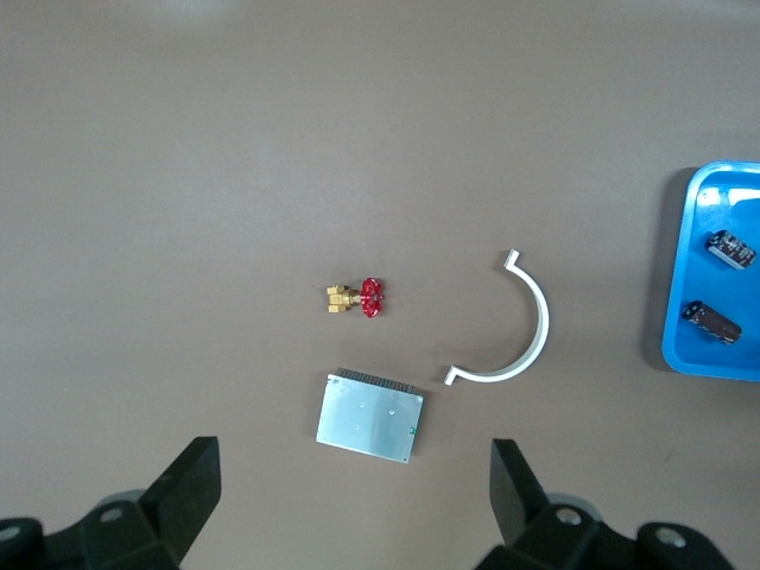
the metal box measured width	0.129 metres
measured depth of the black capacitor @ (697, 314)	0.568 metres
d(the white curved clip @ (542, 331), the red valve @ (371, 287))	0.228 metres
